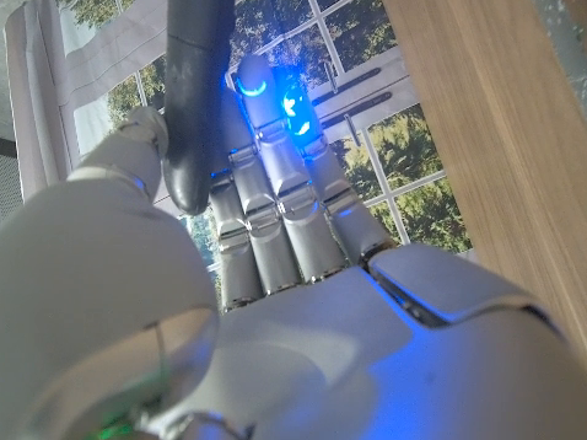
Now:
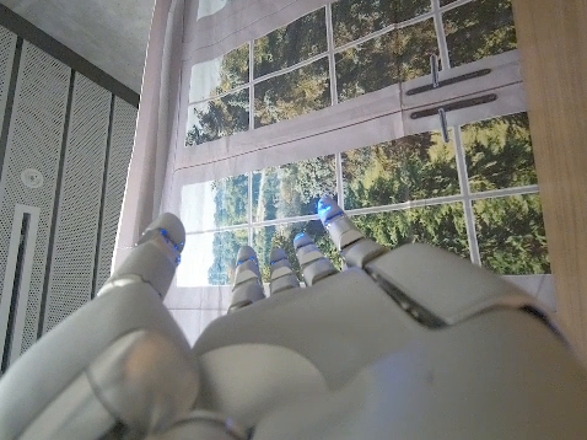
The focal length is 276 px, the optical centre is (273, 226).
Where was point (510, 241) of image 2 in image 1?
[434, 227]
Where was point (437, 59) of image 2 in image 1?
[331, 65]
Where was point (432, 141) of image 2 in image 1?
[346, 148]
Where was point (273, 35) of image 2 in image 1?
[159, 62]
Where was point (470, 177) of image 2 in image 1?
[387, 176]
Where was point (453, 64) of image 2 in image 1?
[347, 68]
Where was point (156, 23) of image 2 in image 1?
[13, 67]
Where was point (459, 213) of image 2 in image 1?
[386, 212]
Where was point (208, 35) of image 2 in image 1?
[83, 72]
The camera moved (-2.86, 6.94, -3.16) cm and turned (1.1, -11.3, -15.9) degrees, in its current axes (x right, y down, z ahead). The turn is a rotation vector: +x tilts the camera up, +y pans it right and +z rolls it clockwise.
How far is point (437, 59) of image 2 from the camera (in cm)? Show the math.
In image 1: (331, 65)
Lens distortion: small, but non-square pixels can throw off triangulation
Estimated depth ~ 48.7 cm
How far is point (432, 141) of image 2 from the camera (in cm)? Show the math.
In image 1: (346, 148)
Lens distortion: small, but non-square pixels can throw off triangulation
Estimated depth ~ 46.8 cm
